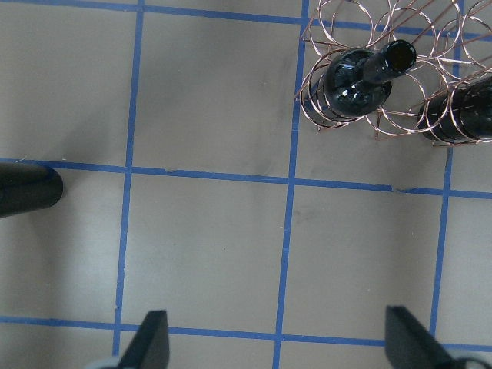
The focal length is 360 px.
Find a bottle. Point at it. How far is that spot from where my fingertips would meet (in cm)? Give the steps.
Where the fingertips would meet: at (274, 315), depth ≈ 16.0 cm
Bottle: at (352, 88), depth ≈ 35.4 cm
Ahead = object depth - fingertip depth = 35.4 - 16.0 = 19.4 cm
Right of the fingertips ≈ 9.1 cm
Down from the fingertips ≈ -15.4 cm
Total distance = √(ahead² + right² + down²) = √(19.4² + 9.1² + (-15.4)²) = 26.4 cm
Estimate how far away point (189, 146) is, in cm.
52.8
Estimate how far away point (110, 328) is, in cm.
53.5
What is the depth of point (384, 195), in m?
0.536
